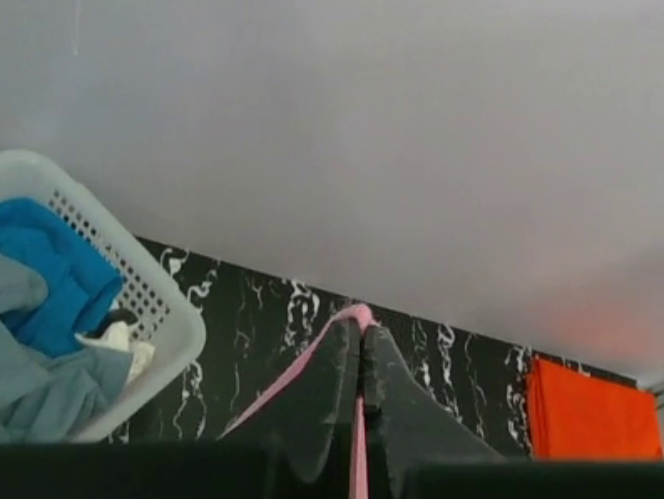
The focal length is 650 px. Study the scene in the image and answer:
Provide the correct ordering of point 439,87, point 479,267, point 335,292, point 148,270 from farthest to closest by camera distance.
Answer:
point 335,292
point 479,267
point 148,270
point 439,87

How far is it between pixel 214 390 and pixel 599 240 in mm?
465

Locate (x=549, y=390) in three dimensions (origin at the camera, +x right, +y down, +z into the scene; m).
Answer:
(0.303, 0.197, 0.890)

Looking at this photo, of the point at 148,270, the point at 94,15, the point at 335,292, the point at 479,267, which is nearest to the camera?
the point at 94,15

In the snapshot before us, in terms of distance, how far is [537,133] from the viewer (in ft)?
1.987

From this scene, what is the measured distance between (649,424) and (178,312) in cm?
72.7

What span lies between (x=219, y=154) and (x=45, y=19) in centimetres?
18.9

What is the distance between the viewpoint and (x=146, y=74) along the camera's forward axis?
570mm

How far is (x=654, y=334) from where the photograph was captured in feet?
2.989

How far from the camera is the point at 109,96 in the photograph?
59.1 centimetres

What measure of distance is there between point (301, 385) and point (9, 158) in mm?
608

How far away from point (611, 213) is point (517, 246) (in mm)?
111

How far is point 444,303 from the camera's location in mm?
859

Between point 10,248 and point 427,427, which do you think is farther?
point 10,248

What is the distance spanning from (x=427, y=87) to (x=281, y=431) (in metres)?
0.519

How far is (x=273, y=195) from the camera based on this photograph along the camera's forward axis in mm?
692

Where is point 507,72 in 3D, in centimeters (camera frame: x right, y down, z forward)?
(15.1, -15.1, 55.1)

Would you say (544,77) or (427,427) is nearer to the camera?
(427,427)

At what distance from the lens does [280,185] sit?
0.679 m

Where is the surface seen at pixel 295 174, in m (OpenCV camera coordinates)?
(-0.036, -0.075, 0.666)

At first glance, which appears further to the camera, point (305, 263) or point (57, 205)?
point (305, 263)

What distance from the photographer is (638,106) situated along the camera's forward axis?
1.884ft

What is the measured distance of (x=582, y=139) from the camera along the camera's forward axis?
0.611m
